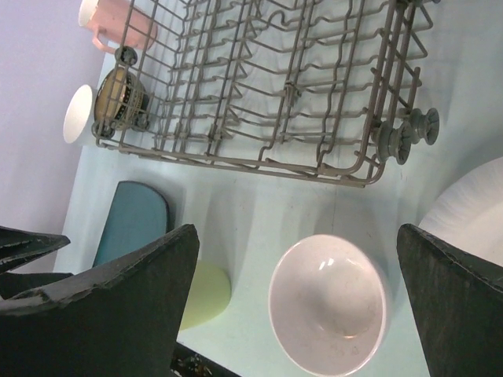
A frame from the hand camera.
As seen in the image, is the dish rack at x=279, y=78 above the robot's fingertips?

yes

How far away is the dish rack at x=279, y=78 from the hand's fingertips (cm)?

31.5

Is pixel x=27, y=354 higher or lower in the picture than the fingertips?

lower

